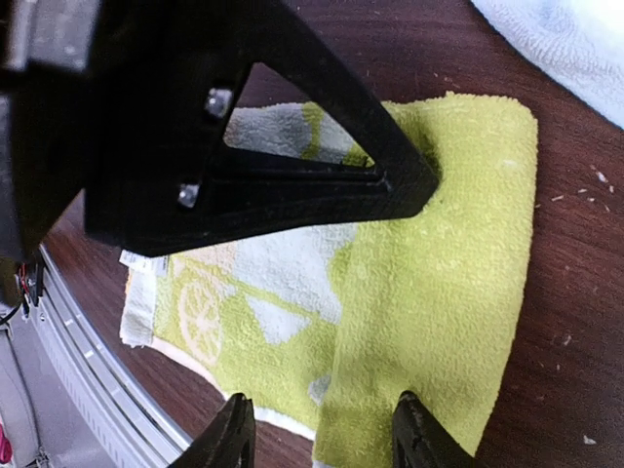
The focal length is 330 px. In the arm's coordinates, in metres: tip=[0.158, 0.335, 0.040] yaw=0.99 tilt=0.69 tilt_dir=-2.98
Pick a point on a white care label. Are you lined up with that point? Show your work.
White care label: pixel (161, 267)
Going straight down, the gripper lands at: (332, 401)
Gap right in the image ~ -0.094 m
Gap up in the image ~ 0.043 m
Image right, in the arm's axes = (cos(yaw), sin(yaw)) = (cos(0.99), sin(0.99)) = (0.549, 0.836)
Image up, in the arm's axes = (-sin(yaw), cos(yaw)) = (-0.836, 0.549)
Move = gap right * image right + gap up * image up = -0.094 * (0.549, 0.836) + 0.043 * (-0.836, 0.549) = (-0.088, -0.055) m
New position = tip + move = (0.158, 0.335) + (-0.088, -0.055) = (0.070, 0.280) m
Distance to move = sqrt((-0.088)**2 + (-0.055)**2) = 0.104 m
Lined up (within 0.02 m)? 0.104 >= 0.02, so no
